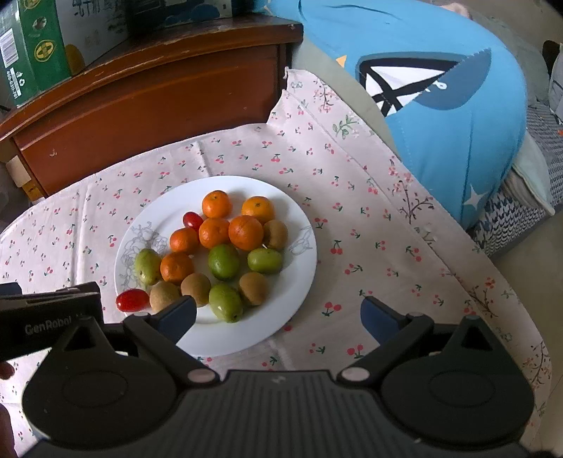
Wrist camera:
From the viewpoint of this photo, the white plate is 19.7 cm away.
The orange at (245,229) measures 3.2 cm across.
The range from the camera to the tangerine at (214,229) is 23.7 cm.
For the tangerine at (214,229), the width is 2.8 cm.
